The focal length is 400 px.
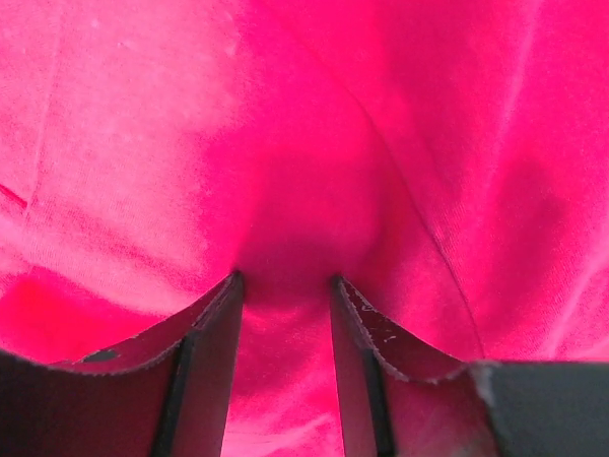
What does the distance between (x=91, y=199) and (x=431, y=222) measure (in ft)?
0.364

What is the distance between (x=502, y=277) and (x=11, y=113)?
0.166 meters

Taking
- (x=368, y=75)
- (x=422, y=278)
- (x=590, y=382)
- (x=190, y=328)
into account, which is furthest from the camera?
(x=422, y=278)

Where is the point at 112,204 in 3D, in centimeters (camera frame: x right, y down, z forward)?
(-6.3, -0.8, 13.0)

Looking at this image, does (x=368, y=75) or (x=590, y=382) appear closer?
(x=590, y=382)

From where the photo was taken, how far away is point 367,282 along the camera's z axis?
14.3 centimetres

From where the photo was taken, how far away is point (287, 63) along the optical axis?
0.111m

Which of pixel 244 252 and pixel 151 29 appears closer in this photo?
pixel 151 29

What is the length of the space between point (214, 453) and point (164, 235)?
0.070 meters

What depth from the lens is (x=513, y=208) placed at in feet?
0.422

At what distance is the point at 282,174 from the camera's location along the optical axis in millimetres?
126

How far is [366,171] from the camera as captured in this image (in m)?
0.126

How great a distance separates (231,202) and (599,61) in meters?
0.109

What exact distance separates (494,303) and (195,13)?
5.29 inches

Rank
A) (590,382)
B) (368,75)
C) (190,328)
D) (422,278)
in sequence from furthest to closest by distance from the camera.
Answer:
1. (422,278)
2. (368,75)
3. (190,328)
4. (590,382)

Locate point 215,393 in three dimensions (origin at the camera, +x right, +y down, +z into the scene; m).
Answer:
(-0.024, 0.045, 0.106)

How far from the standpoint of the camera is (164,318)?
0.504 feet

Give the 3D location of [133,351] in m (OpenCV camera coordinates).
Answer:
(-0.033, 0.024, 0.077)

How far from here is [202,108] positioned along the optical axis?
117 millimetres

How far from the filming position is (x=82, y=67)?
0.364ft

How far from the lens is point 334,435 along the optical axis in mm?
181

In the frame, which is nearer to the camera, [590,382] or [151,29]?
[590,382]

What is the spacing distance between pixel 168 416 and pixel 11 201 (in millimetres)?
102
